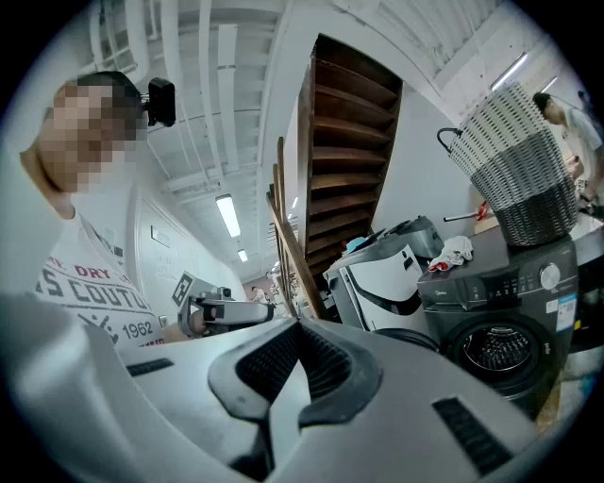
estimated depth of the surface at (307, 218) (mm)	1427
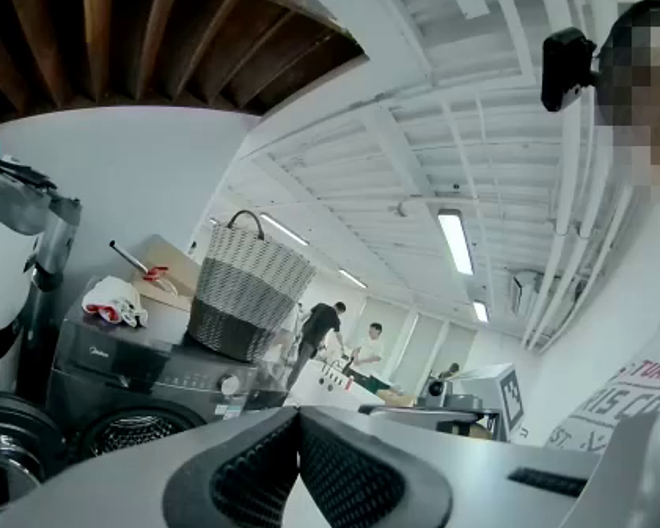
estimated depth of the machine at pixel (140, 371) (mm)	437
